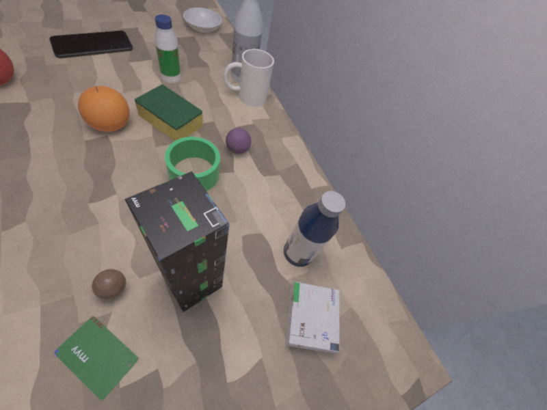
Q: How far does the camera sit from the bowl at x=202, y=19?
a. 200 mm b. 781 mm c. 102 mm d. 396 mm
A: b. 781 mm
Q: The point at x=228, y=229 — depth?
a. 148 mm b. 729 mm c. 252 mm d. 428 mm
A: c. 252 mm
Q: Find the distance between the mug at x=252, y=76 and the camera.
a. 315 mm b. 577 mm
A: b. 577 mm
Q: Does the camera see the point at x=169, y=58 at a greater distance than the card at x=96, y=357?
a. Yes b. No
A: a. Yes
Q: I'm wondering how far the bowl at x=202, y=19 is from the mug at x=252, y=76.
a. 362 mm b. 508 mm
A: a. 362 mm
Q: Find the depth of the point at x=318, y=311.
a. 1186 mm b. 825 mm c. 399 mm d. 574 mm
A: c. 399 mm
